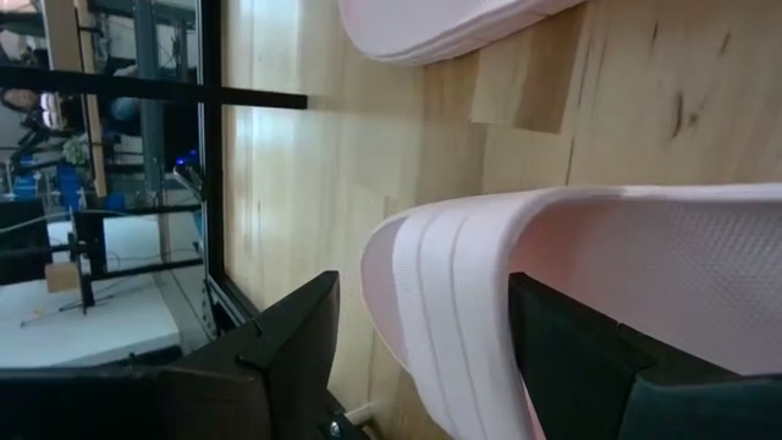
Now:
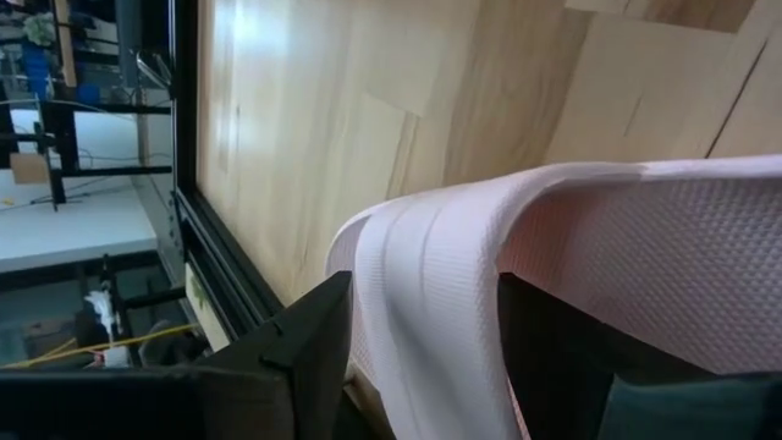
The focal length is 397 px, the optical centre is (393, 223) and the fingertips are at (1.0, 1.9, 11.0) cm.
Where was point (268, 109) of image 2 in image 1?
[283, 200]
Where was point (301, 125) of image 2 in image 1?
[309, 210]
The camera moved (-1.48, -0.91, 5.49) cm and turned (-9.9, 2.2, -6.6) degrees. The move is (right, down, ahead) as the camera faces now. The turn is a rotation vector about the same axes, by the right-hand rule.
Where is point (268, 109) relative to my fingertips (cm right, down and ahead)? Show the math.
Match in image 1: (283, 200)
Lens distortion: small
With the camera's turn undone = (283, 200) rotated by (9.9, -2.2, 6.6) degrees = (271, 115)
Shift in y = 115 - 109 = 6 px, too small to triangulate
Estimated depth: about 26.9 cm
Right of the camera: about -8.6 cm
Down from the camera: about -7.8 cm
From the fingertips = (right, down, depth) - fingertips = (-8.6, -7.8, 26.9) - (1.0, 1.9, 11.0) = (-9.6, -9.7, 15.9) cm
Between the fingers? no
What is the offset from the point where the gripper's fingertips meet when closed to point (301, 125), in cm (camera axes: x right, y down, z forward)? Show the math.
Match in image 1: (309, 210)
Lens distortion: small
With the camera's turn undone = (309, 210) rotated by (9.9, -2.2, 6.6) degrees = (297, 129)
Shift in x = 297 - 301 = -4 px, too small to triangulate
Estimated depth: about 23.8 cm
Right of the camera = (x - centre x) * depth / focal length = (301 - 393) * 23.8 / 397 = -5.5 cm
Down from the camera = (y - centre y) * depth / focal length = (125 - 223) * 23.8 / 397 = -5.9 cm
From the fingertips = (right, down, depth) - fingertips = (-5.5, -5.9, 23.8) - (1.0, 1.9, 11.0) = (-6.5, -7.8, 12.8) cm
Between the fingers? no
